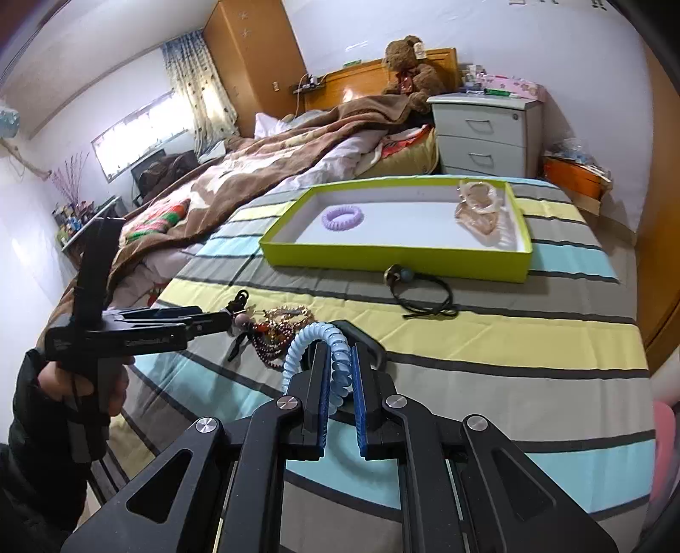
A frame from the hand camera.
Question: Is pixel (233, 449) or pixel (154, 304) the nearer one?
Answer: The nearer one is pixel (233, 449).

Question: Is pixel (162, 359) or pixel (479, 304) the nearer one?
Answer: The nearer one is pixel (479, 304).

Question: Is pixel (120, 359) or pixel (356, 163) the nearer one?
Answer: The nearer one is pixel (120, 359).

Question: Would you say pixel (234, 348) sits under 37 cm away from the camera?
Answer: yes

